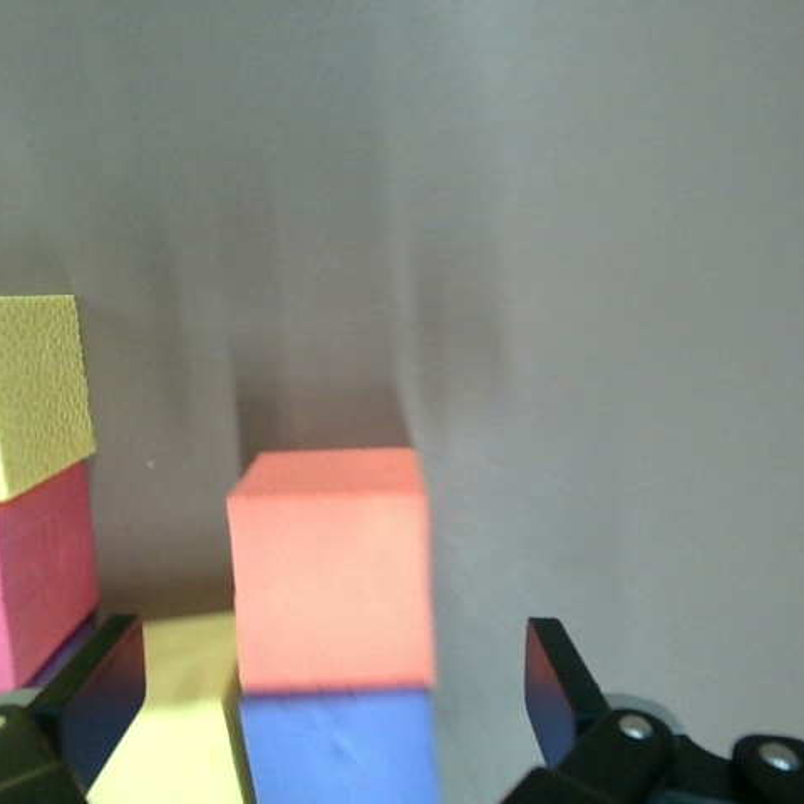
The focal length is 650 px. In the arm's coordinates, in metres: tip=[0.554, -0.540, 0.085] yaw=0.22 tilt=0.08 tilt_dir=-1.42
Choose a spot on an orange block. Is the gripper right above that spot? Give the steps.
Orange block: at (327, 523)
Going straight down, the gripper lands at: (340, 612)
Gap right in the picture ≈ -0.003 m
Gap up in the picture ≈ 0.027 m
Picture right, in the arm's axes = (cos(yaw), sin(yaw)) = (cos(0.22), sin(0.22)) = (0.976, 0.218)
Picture up, in the arm's axes = (-sin(yaw), cos(yaw)) = (-0.218, 0.976)
Move = gap right × picture right + gap up × picture up = -0.003 × (0.976, 0.218) + 0.027 × (-0.218, 0.976) = (-0.009, 0.026) m
Target = tip + move = (0.554, -0.540) + (-0.009, 0.026) = (0.545, -0.514) m
Length of the move = √((-0.009)² + 0.026²) = 0.028 m
Lined up (within 0.02 m)? 0.028 ≥ 0.02, so no
